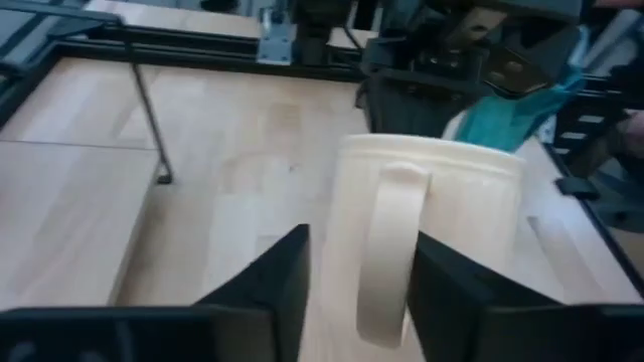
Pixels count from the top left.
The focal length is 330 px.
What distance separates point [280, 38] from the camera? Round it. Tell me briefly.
Around 53 centimetres.
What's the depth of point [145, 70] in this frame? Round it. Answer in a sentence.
It's about 47 centimetres away.
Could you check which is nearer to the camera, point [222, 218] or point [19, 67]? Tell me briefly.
Should be point [222, 218].
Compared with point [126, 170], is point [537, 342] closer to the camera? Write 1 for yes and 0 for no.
1
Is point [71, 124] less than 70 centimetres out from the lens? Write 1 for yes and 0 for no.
1
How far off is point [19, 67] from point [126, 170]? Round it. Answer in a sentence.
The distance is about 26 centimetres.
